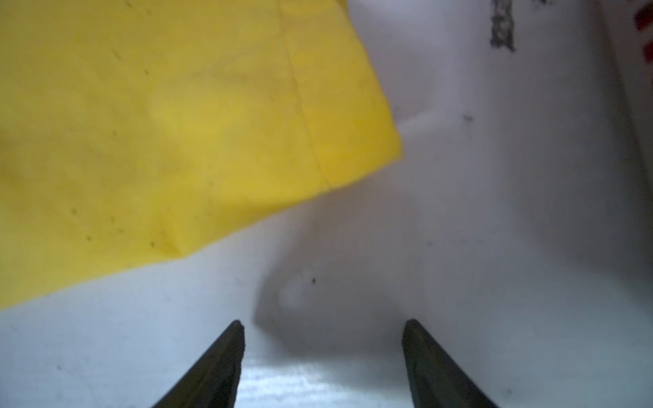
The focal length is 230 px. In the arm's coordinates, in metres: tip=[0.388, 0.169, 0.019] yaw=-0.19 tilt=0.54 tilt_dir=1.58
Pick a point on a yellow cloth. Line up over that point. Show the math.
Yellow cloth: pixel (187, 115)
Where the gripper would land: (324, 323)
Error right in the image ≈ -0.052 m
Error up in the image ≈ 0.082 m
Image right, in the arm's axes = (cos(yaw), sin(yaw)) = (cos(-0.19), sin(-0.19)) = (0.982, -0.189)
Image up, in the arm's axes = (-sin(yaw), cos(yaw)) = (0.189, 0.982)
Move = error right · image right + error up · image up = -0.052 · (0.982, -0.189) + 0.082 · (0.189, 0.982) = (-0.036, 0.090) m
New position = tip + move = (0.388, 0.169) + (-0.036, 0.090) = (0.352, 0.259) m
Distance to move = √((-0.036)² + 0.090²) = 0.097 m
Lined up before the move (within 0.02 m)? 0.097 ≥ 0.02, so no
